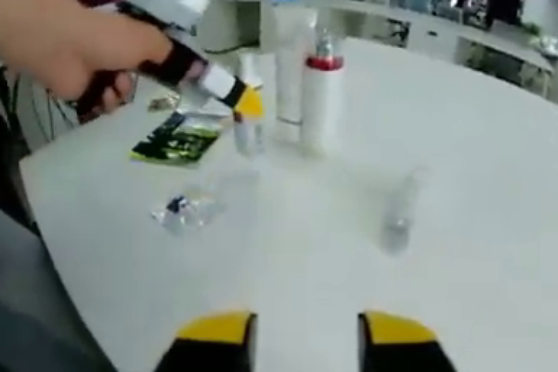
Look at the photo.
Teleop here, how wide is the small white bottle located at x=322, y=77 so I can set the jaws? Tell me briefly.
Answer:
That'd be about 0.049 metres.
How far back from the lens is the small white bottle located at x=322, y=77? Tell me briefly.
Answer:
It's about 0.334 metres away.
